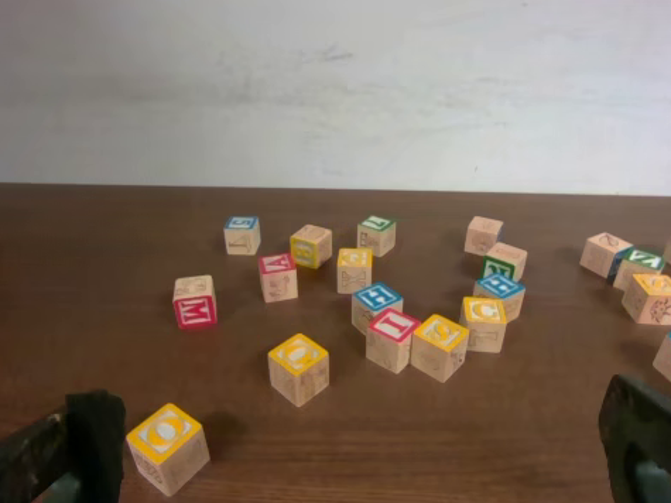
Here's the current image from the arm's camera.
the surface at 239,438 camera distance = 29.0cm.
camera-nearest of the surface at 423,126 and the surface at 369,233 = The surface at 369,233.
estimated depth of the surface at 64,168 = 65.0cm.
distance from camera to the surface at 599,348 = 35.6cm.
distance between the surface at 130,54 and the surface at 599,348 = 59.6cm.
